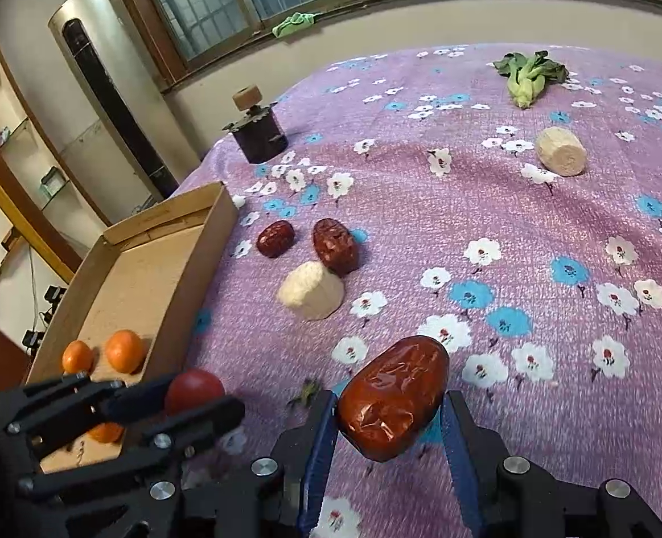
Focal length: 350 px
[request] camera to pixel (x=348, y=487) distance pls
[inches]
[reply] I'd estimate 5.2 inches.
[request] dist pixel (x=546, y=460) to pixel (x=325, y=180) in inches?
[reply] Somewhere around 10.0 inches.
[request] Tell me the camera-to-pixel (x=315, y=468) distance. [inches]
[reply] Depth: 3.0 inches.
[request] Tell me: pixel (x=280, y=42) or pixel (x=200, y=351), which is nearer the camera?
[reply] Pixel (x=200, y=351), by the look of it.
